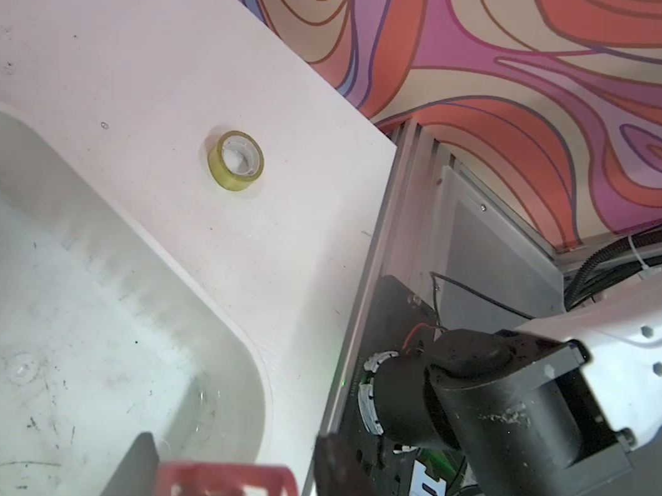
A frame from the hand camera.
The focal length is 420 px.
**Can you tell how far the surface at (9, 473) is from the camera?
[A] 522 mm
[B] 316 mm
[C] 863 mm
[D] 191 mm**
D

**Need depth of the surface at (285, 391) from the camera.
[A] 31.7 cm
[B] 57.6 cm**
A

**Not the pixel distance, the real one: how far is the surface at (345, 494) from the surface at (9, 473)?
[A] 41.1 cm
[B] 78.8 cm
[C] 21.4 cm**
C

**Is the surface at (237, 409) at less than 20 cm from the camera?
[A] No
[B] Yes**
A

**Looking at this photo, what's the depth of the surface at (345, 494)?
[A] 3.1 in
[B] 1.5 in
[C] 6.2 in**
A

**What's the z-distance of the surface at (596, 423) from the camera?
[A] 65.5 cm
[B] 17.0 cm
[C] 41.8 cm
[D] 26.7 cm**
D

